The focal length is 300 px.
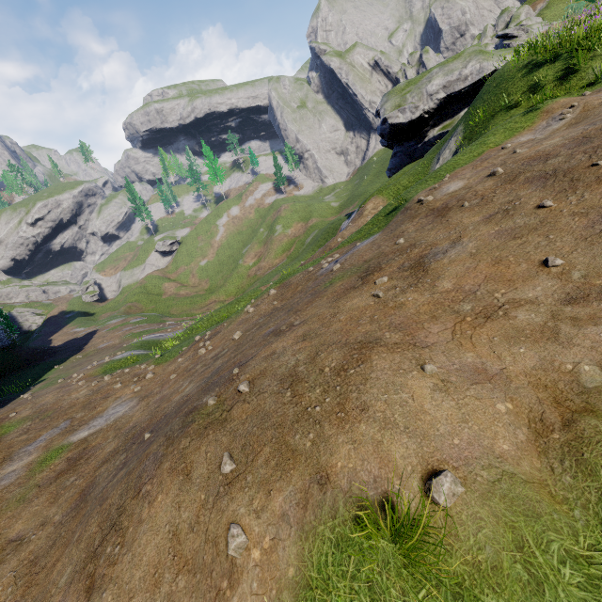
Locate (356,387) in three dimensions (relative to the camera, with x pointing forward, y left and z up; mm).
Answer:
(3797, -694, -1086)

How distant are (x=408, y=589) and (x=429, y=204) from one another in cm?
950

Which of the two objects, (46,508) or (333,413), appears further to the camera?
(46,508)

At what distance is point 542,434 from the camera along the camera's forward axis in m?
3.15

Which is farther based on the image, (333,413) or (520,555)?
(333,413)

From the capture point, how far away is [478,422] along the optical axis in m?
3.28

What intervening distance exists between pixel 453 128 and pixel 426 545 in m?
23.4

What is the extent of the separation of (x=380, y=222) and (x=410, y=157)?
22.1 m

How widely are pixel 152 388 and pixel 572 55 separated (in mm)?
22422

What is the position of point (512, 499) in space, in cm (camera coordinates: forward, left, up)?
(275, -193, -181)

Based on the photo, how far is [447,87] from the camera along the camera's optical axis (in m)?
24.1

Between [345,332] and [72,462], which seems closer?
[345,332]

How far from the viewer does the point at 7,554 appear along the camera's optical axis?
5.76m

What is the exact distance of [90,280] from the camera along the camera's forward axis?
72562mm

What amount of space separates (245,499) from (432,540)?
1899mm

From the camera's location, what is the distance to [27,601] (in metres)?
4.62

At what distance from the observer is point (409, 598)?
8.11 ft

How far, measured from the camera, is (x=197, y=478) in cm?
380

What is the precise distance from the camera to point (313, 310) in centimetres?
702

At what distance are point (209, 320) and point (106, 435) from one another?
40.5 ft

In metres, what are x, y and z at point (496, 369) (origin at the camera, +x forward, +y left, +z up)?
(3.72, -2.41, -0.84)

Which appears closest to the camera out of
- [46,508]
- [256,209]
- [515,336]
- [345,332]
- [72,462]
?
[515,336]

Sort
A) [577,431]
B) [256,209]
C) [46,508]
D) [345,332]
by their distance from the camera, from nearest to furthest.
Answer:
[577,431] < [345,332] < [46,508] < [256,209]
